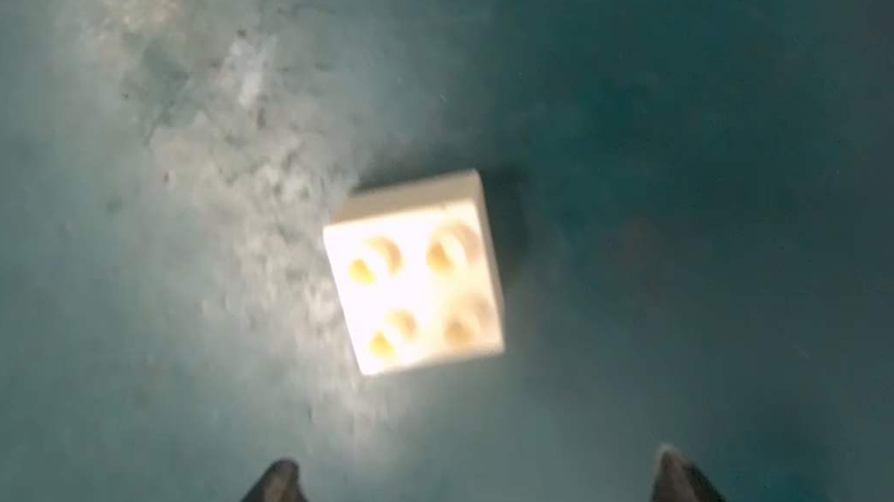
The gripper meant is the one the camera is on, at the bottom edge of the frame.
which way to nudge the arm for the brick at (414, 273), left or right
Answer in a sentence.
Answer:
Horizontally, the brick at (414, 273) is offset from the gripper to the left.
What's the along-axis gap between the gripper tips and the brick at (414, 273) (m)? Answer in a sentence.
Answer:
The forward distance from the fingertips along the approach axis to the brick at (414, 273) is 0.039 metres.
